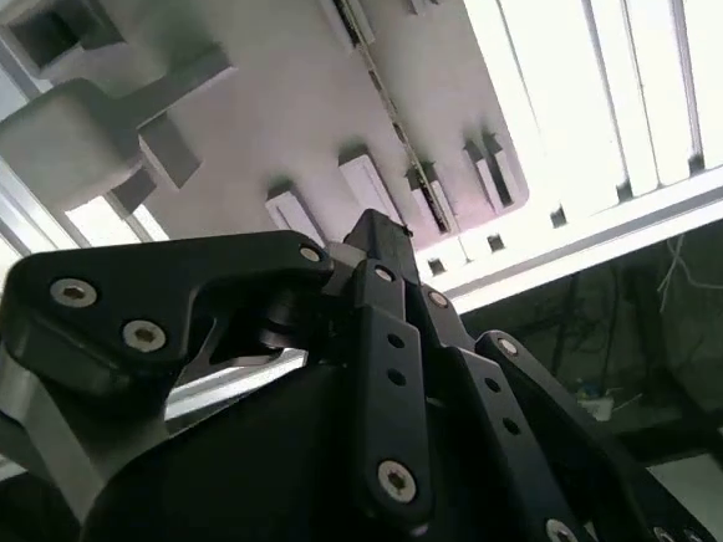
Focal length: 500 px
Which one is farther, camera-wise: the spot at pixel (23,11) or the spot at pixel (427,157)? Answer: I think the spot at pixel (427,157).
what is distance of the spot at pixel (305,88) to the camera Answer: Around 25.5 centimeters.
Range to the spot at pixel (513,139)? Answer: 27.8 centimeters or so.
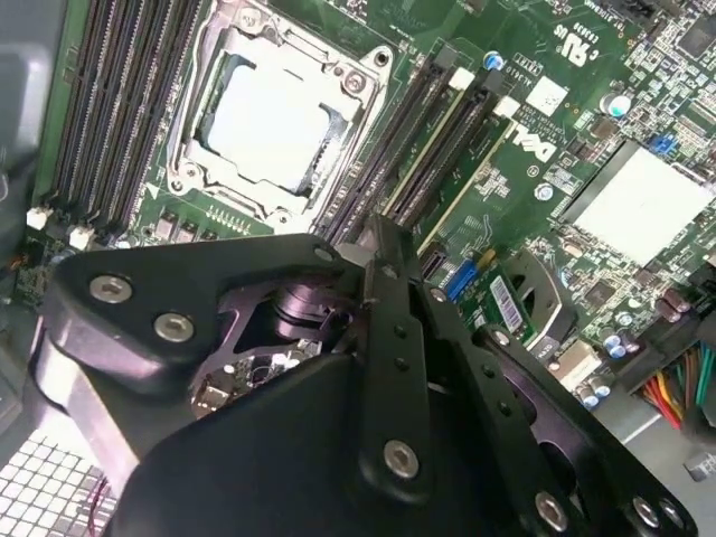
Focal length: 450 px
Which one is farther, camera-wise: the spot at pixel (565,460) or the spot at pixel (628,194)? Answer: I think the spot at pixel (628,194).
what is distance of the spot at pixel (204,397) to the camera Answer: Around 25.4 centimeters.
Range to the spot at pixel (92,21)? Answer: 17.5 centimeters or so.
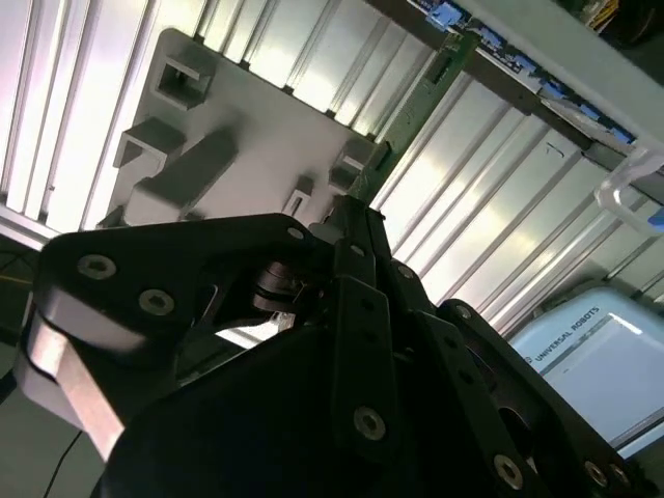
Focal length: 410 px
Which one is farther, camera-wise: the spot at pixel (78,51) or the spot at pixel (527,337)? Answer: I think the spot at pixel (527,337).
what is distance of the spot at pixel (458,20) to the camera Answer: Around 18.5 centimeters.
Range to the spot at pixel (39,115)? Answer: 36.1 centimeters or so.
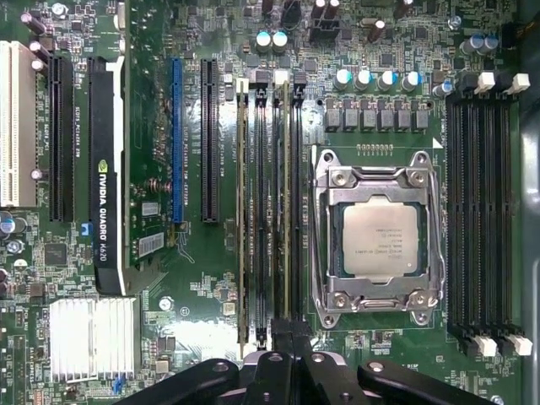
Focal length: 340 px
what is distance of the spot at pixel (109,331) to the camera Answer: Around 17.8 centimeters.
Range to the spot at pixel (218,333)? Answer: 19.1 centimeters or so.
